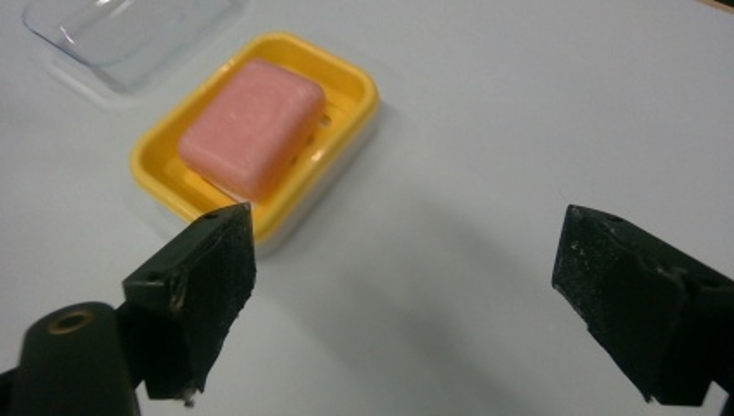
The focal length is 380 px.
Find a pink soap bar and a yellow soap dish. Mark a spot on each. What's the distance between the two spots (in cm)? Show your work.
Pink soap bar: at (248, 134), depth ≈ 19.8 cm
Yellow soap dish: at (347, 125), depth ≈ 20.8 cm
Difference across the image ≈ 5.2 cm
Depth difference = 20.8 - 19.8 = 1.0 cm
Distance = sqrt(difference across the image^2 + depth difference^2) = sqrt(5.2^2 + 1.0^2) = 5.3 cm
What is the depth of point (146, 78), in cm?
26.9
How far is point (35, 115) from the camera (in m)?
0.255
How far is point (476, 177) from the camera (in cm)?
23.6
